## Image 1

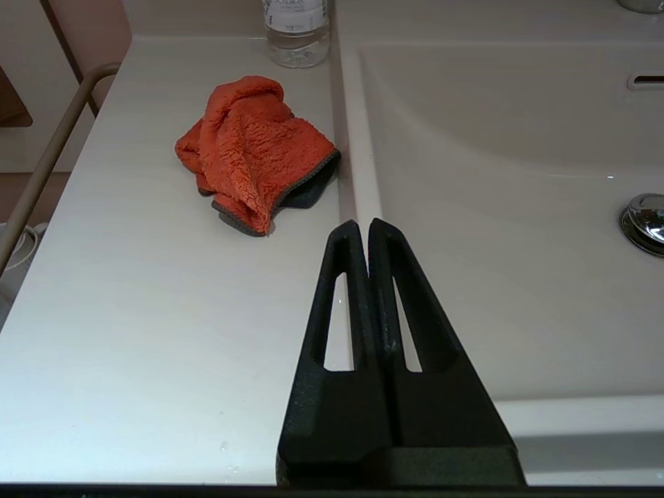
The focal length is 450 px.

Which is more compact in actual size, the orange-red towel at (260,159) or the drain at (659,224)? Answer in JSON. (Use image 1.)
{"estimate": "drain"}
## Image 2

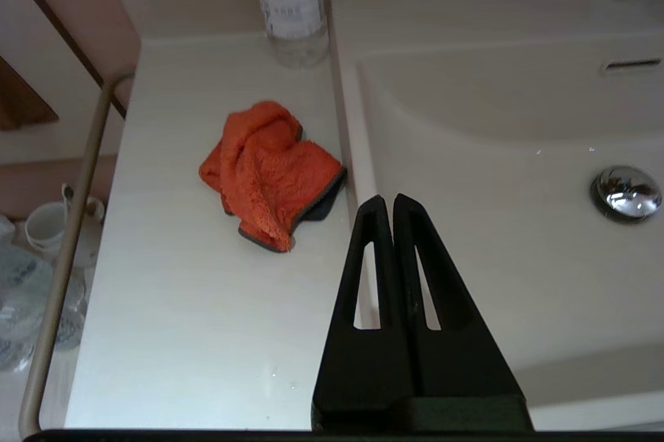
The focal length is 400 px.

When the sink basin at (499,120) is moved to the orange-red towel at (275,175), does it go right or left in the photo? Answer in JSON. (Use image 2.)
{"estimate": "left"}
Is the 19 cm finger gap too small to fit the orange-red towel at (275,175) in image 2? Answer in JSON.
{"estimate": false}
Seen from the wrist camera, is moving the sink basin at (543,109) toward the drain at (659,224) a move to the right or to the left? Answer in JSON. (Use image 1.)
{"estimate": "right"}
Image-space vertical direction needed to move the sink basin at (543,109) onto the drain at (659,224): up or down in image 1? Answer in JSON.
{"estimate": "down"}
